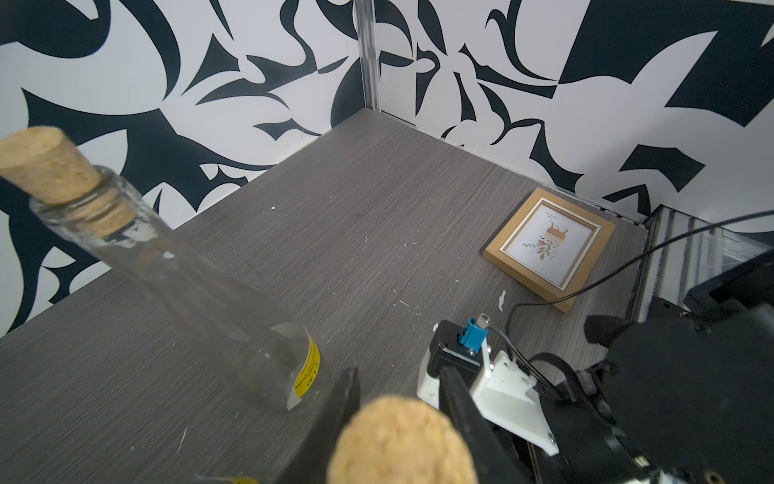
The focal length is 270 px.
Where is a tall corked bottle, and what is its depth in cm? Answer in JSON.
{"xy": [259, 350], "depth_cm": 21.0}
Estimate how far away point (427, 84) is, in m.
0.68
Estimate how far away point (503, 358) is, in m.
0.18
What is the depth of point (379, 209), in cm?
53.8
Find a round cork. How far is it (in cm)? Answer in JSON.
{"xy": [399, 444], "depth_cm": 6.1}
